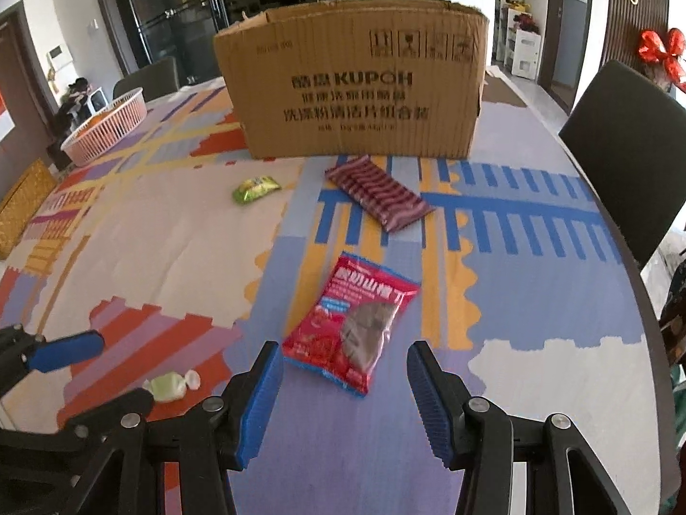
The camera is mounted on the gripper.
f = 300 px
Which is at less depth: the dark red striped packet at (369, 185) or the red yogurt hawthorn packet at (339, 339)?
red yogurt hawthorn packet

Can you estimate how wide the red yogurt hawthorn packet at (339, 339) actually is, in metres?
0.047

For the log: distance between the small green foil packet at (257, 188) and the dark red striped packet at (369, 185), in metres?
0.100

